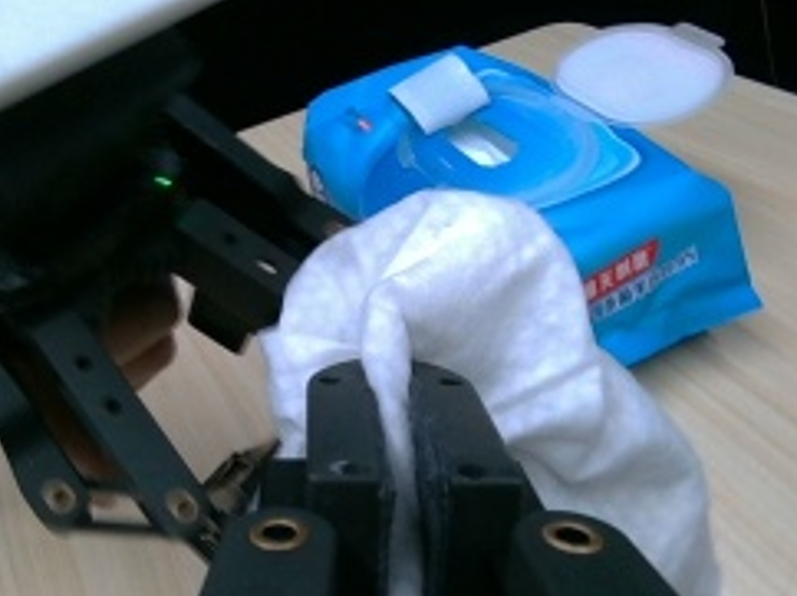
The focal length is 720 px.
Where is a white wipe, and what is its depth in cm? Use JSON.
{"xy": [442, 93], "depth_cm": 36.3}
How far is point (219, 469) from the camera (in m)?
0.29
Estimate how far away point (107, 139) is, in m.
0.14
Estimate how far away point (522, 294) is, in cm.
10.8
